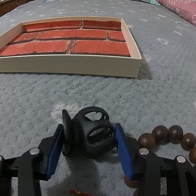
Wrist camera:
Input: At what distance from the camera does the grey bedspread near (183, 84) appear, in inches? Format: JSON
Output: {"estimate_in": 7.4}
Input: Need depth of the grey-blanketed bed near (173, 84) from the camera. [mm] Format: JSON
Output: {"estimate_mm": 188}
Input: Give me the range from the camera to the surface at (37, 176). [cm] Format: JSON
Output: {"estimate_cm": 5.8}
